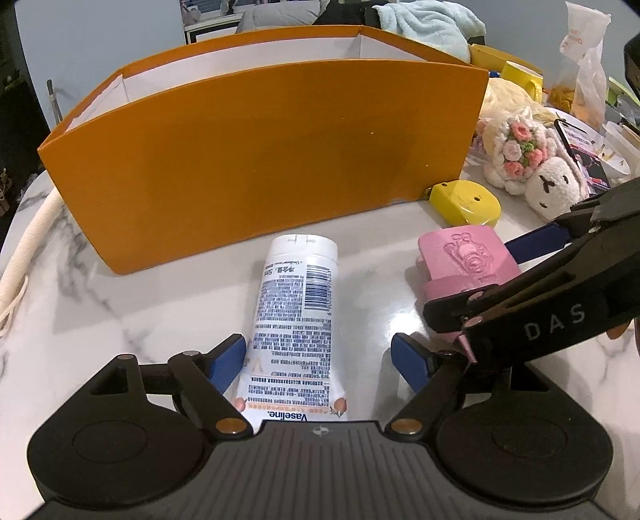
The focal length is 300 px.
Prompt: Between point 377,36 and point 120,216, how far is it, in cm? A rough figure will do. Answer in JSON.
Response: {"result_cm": 31}

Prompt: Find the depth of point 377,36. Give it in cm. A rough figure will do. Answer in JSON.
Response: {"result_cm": 26}

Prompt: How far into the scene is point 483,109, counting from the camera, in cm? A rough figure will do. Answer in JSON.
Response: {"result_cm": 29}

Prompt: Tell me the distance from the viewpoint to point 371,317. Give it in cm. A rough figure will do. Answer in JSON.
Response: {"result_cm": 17}

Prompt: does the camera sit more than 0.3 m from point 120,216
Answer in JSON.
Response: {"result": false}

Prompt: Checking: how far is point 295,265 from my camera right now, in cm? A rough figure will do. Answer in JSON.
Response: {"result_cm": 16}

